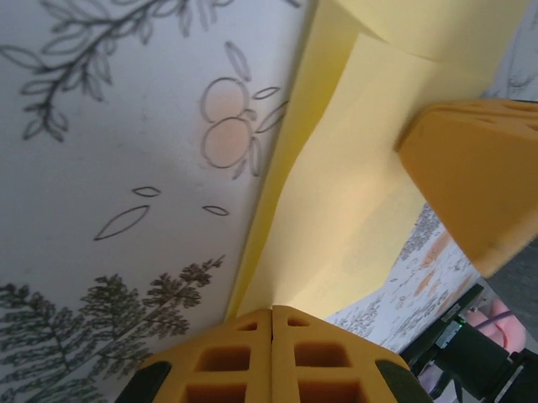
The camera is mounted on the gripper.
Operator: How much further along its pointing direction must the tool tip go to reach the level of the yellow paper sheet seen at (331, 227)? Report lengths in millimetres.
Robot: 15 millimetres
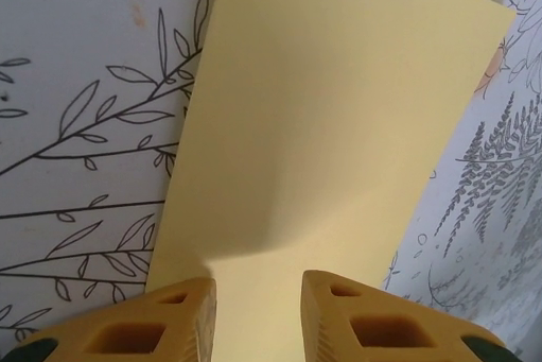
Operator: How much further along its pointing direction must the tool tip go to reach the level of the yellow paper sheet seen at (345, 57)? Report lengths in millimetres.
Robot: 13 millimetres
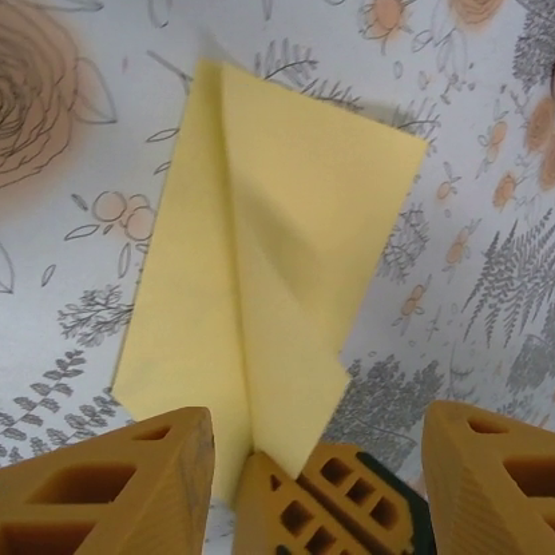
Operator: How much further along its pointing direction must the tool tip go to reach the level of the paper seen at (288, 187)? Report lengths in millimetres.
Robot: 88 millimetres
